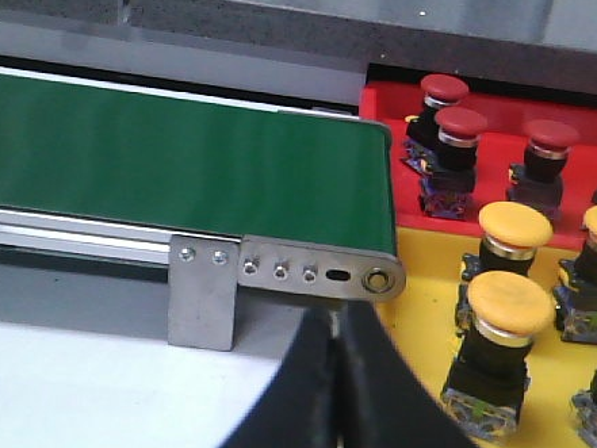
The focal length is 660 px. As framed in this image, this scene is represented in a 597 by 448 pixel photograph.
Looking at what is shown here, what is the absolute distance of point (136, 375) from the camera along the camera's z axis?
13.29 inches

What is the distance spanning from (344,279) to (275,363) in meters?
0.064

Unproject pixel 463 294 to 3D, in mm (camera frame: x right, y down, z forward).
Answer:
(92, 39, 373)

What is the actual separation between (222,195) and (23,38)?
0.378m

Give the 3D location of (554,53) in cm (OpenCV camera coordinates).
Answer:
(22.5, -15.0, 57.0)

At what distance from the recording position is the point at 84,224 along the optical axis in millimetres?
322

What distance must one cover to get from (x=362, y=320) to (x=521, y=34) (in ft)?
1.812

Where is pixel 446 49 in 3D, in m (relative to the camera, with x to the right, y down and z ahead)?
(0.131, -0.155, 0.578)

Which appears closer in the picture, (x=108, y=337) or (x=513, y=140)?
(x=108, y=337)

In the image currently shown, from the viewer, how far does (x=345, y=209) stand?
13.93 inches

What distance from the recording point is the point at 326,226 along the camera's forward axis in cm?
33.6

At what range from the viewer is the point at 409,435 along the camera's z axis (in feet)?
0.247

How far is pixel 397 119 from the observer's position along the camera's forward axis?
62.2cm

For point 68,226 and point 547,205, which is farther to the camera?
point 547,205

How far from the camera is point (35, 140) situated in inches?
14.90

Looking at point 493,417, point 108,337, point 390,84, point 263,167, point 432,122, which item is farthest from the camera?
point 390,84

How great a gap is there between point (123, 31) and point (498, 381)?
46.0 centimetres

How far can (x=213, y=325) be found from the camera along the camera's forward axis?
1.139ft

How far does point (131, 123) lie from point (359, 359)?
1.130 feet

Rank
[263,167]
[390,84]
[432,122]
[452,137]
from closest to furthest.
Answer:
1. [263,167]
2. [452,137]
3. [432,122]
4. [390,84]

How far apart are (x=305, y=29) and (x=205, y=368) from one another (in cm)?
34.3

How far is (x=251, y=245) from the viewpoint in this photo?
31.9 cm

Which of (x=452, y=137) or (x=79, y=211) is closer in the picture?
(x=79, y=211)
